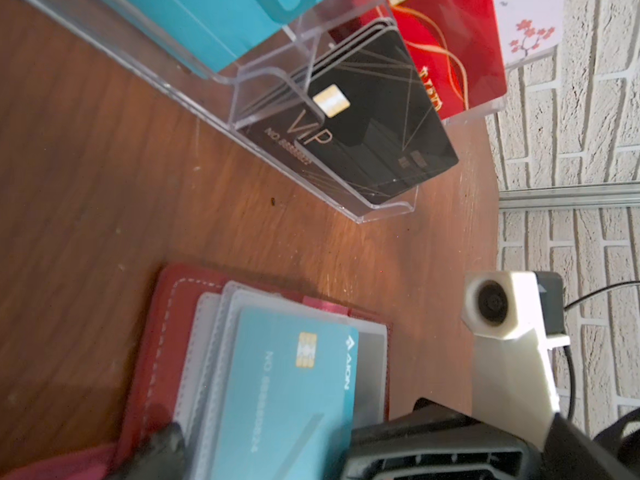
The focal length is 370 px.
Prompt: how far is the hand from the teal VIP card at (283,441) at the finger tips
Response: About 3.8 centimetres

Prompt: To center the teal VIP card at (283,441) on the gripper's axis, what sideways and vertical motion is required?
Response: 2.6 centimetres to the left, 2.3 centimetres down

